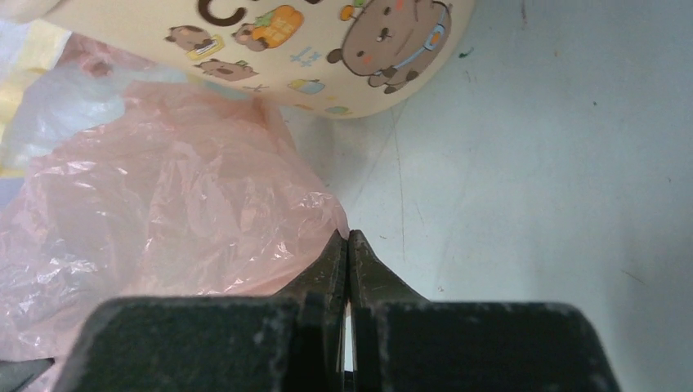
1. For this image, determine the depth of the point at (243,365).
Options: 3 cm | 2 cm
3 cm
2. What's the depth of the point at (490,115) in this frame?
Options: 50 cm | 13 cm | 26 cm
26 cm
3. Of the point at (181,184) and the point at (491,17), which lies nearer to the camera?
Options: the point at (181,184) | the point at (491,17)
the point at (181,184)
